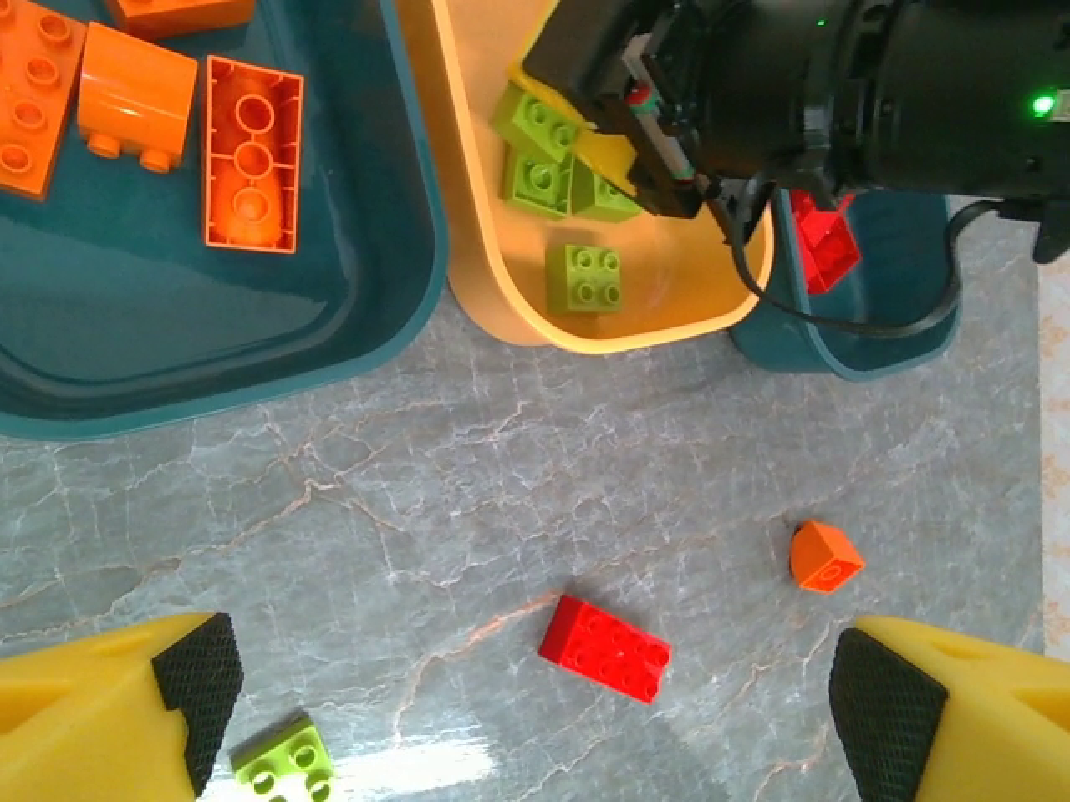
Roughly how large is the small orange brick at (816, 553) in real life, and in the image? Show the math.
Actual span ≈ 4.4 cm
Endpoints: (798, 529), (840, 585)
Apparent span = √((840 − 798)² + (585 − 529)²) = 70 px
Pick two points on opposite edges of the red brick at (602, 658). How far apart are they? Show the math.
Actual span ≈ 3.2 cm
Endpoints: (593, 680), (621, 618)
Apparent span = √((621 − 593)² + (680 − 618)²) = 68 px
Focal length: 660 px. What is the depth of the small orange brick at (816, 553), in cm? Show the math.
Distance = focal length × actual span / apparent span = 660 × 4.4 / 70 = 41.5 cm
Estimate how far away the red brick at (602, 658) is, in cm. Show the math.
Distance = focal length × actual span / apparent span = 660 × 3.2 / 68 = 31.1 cm
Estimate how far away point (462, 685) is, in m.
0.299
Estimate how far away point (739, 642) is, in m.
0.392
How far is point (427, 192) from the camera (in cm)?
23.1
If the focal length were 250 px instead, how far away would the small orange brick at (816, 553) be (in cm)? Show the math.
Distance = focal length × actual span / apparent span = 250 × 4.4 / 70 = 15.7 cm
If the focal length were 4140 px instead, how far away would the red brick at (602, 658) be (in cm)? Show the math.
Distance = focal length × actual span / apparent span = 4140 × 3.2 / 68 = 194.8 cm
